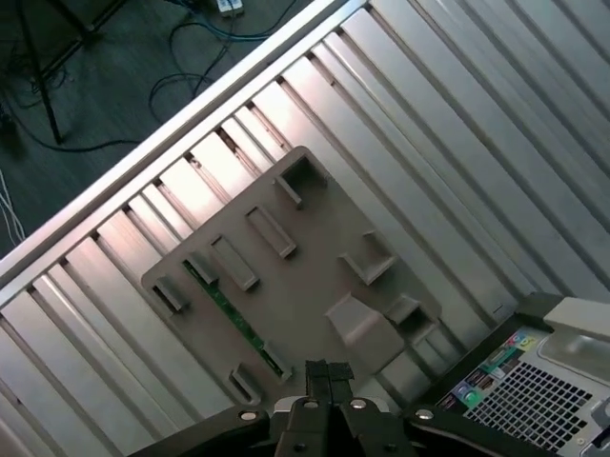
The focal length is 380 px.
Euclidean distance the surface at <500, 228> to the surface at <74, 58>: 1360 mm
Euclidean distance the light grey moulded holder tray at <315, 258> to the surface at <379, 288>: 69 mm
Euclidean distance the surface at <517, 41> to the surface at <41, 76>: 1241 mm
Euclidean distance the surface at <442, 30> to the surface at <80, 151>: 1177 mm
